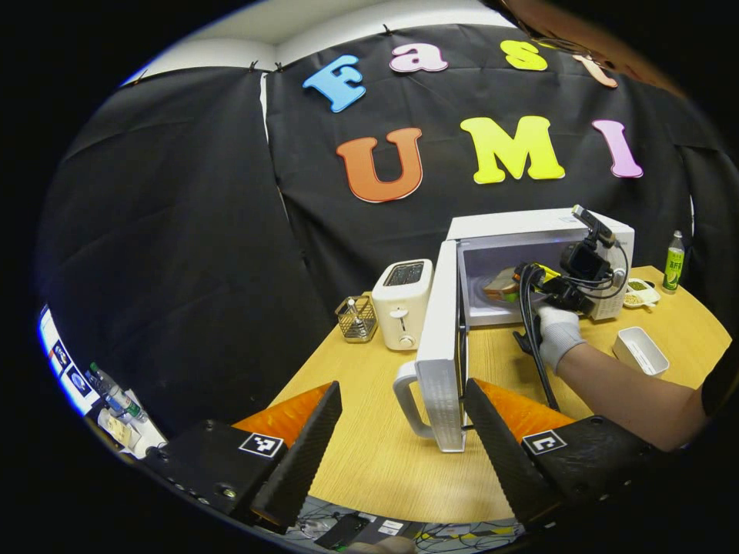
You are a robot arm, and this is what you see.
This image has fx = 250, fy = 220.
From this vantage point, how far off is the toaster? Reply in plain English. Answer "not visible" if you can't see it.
About 44.8 cm.
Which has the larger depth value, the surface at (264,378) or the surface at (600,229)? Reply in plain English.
the surface at (264,378)
